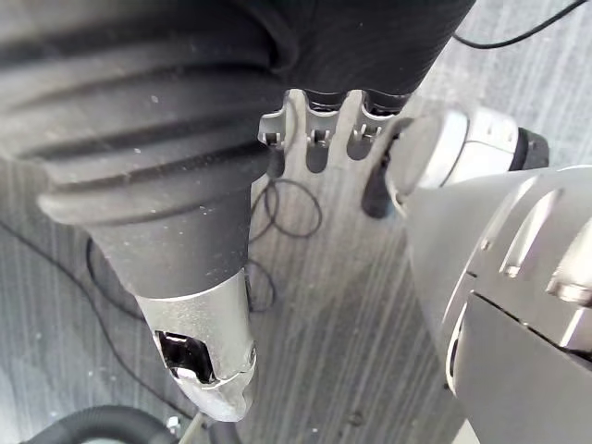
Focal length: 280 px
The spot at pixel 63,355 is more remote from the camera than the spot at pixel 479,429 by 811 millimetres.
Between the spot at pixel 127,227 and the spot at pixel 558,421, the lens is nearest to the spot at pixel 127,227.
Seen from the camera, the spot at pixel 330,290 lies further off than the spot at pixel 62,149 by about 620 millimetres.
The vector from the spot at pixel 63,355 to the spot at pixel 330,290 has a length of 932 millimetres.
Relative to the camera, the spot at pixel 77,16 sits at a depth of 28 millimetres.
